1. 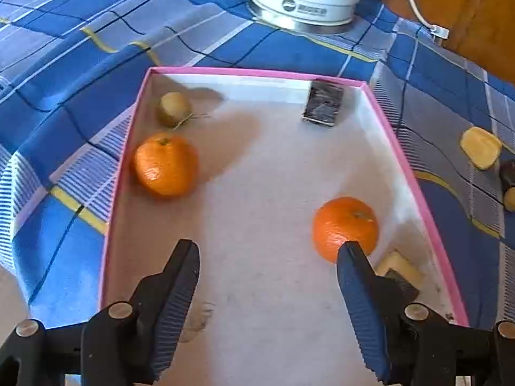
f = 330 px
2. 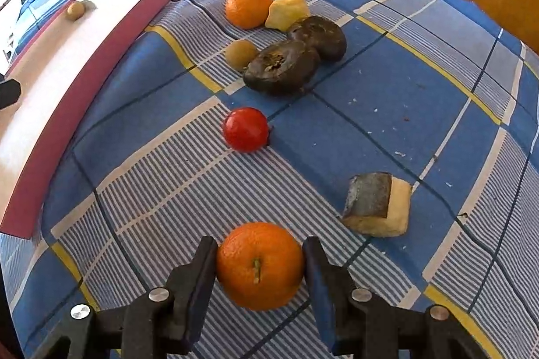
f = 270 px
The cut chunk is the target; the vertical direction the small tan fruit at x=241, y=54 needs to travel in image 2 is down.
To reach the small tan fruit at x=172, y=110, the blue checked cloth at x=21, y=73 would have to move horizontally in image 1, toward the right.
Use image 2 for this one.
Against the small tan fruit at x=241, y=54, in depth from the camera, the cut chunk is closer.
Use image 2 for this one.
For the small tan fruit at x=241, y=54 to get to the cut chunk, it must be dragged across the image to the right.
